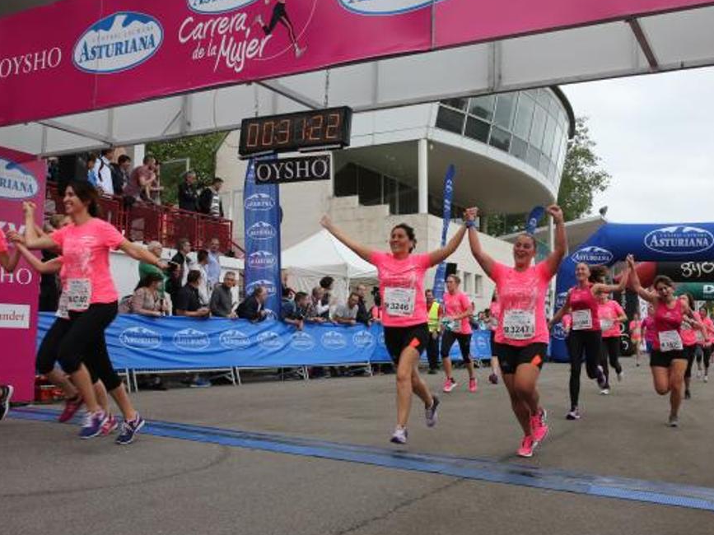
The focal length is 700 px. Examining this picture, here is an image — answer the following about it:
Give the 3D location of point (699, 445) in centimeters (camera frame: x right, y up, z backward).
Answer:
(341, -177, -668)

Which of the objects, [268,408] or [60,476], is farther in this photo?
[268,408]

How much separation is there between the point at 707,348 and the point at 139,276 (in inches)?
590

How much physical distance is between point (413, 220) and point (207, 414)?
71.7 feet

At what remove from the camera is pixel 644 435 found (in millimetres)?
7280

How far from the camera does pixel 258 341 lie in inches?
557

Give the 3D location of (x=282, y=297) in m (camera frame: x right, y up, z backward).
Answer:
(-1.62, -0.66, -15.57)

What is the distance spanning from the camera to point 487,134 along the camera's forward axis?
104 ft

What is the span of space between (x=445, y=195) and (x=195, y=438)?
16.1m

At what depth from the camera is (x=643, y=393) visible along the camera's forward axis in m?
13.0

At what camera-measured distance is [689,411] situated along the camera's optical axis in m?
10.1

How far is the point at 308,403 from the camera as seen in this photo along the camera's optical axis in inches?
386

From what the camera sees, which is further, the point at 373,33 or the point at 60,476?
the point at 373,33

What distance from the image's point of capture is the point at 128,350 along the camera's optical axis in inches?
451

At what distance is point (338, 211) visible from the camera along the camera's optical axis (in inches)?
1272

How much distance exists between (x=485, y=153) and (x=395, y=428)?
1041 inches

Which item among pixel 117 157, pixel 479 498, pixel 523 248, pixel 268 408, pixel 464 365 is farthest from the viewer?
pixel 464 365

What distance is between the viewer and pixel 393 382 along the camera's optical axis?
14663mm

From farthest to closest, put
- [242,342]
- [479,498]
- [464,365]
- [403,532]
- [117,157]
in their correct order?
[464,365] > [117,157] > [242,342] > [479,498] > [403,532]

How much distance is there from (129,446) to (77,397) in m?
1.36

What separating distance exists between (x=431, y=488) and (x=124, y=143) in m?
7.18

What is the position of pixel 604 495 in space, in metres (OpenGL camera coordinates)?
(1.62, -1.50, -4.45)

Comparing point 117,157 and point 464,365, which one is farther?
point 464,365
